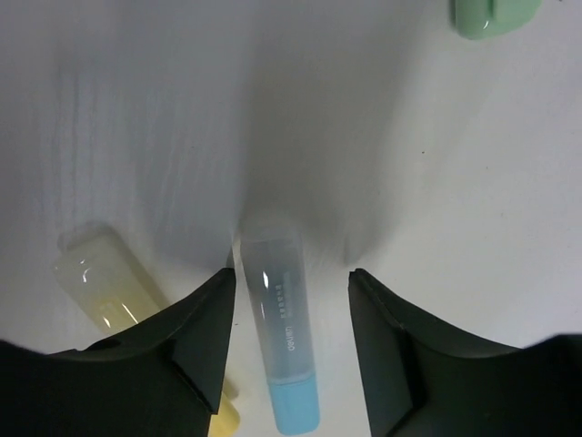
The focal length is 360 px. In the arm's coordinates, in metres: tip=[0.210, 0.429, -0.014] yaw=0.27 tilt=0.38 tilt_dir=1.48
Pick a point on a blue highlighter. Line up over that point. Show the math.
Blue highlighter: pixel (271, 254)
Going straight down, the gripper lands at: (289, 266)
Offset right in the picture ~ -0.008 m
Offset up in the picture ~ 0.006 m
Picture right, in the arm's axes = (cos(yaw), sin(yaw)) = (cos(0.27), sin(0.27)) = (0.964, 0.267)
Picture up, in the arm's axes = (-sin(yaw), cos(yaw)) = (-0.267, 0.964)
Move = offset right * picture right + offset up * picture up = -0.008 * (0.964, 0.267) + 0.006 * (-0.267, 0.964) = (-0.009, 0.004) m
New position = tip + move = (0.210, 0.429) + (-0.009, 0.004) = (0.201, 0.433) m
Length of the move = sqrt((-0.009)**2 + 0.004**2) = 0.010 m
Lined up before moving (within 0.02 m)? 0.010 < 0.02, so yes
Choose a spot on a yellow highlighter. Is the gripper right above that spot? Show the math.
Yellow highlighter: pixel (97, 270)
Going straight down, the gripper lands at: (289, 266)
Offset right in the picture ~ -0.077 m
Offset up in the picture ~ 0.006 m
Picture right, in the arm's axes = (cos(yaw), sin(yaw)) = (cos(0.27), sin(0.27)) = (0.964, 0.267)
Picture up, in the arm's axes = (-sin(yaw), cos(yaw)) = (-0.267, 0.964)
Move = offset right * picture right + offset up * picture up = -0.077 * (0.964, 0.267) + 0.006 * (-0.267, 0.964) = (-0.076, -0.015) m
New position = tip + move = (0.210, 0.429) + (-0.076, -0.015) = (0.134, 0.414) m
Length of the move = sqrt((-0.076)**2 + (-0.015)**2) = 0.077 m
Lined up (within 0.02 m)? 0.077 >= 0.02, so no
